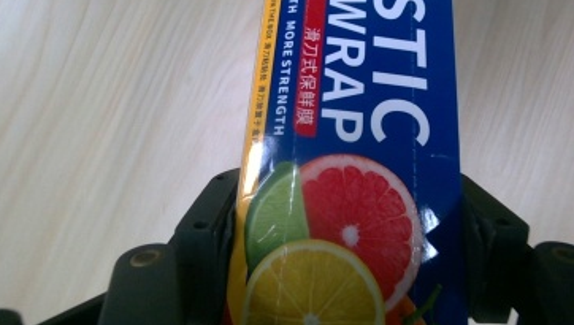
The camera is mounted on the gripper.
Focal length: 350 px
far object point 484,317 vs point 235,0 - Point 235,0.
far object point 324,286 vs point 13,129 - Point 13,129.
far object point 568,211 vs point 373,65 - Point 568,211.
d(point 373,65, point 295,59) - 2.1 cm.
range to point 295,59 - 9.2 cm.
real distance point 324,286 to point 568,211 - 23.3 cm.
